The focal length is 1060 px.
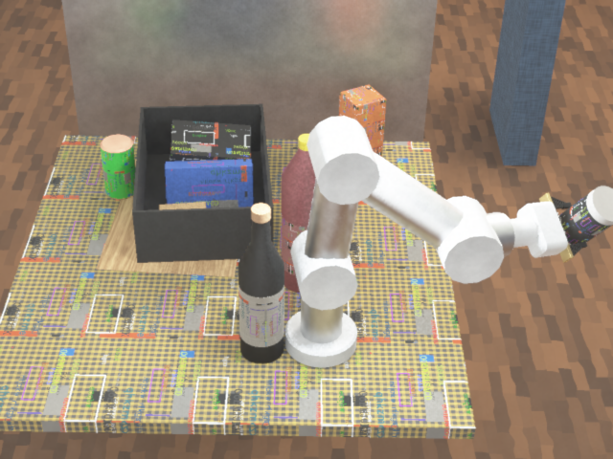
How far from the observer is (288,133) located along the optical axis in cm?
257.8

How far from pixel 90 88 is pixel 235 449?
3.070 ft

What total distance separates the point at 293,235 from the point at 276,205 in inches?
12.01

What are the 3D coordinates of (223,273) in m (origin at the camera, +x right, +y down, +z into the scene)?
(-0.156, 0.084, 1.995)

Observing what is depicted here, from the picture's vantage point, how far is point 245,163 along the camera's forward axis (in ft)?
6.957

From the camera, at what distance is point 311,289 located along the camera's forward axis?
170.0 centimetres

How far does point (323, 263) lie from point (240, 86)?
3.043 feet

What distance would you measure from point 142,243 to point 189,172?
0.194m

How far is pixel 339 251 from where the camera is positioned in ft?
5.520

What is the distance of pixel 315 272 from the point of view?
1.679m

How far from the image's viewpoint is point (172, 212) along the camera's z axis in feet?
6.402

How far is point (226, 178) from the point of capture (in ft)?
6.930

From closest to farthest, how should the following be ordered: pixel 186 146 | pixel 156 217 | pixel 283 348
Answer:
pixel 283 348
pixel 156 217
pixel 186 146

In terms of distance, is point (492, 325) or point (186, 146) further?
point (492, 325)

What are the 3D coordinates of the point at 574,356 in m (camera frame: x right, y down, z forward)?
(0.721, 0.342, 2.845)

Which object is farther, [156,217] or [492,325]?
[492,325]

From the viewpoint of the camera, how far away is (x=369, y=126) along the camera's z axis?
2.131 m
